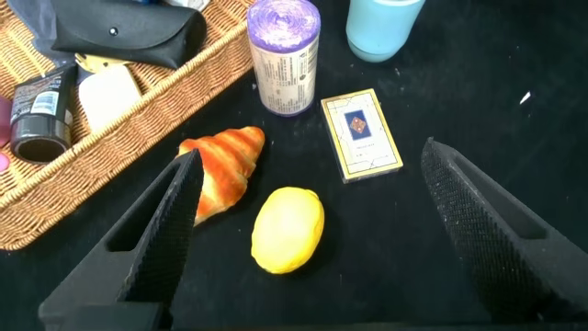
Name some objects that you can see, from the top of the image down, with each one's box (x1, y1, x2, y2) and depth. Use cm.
light blue cup: [346, 0, 425, 63], 31.5 cm
wicker basket: [0, 0, 254, 250], 27.3 cm
purple trash bag roll: [247, 0, 321, 116], 24.6 cm
black tube: [11, 64, 77, 164], 29.9 cm
white soap bar: [79, 65, 141, 131], 33.4 cm
white soap bar: [322, 89, 402, 183], 31.5 cm
croissant: [178, 127, 265, 224], 29.1 cm
yellow lemon: [252, 188, 324, 274], 24.9 cm

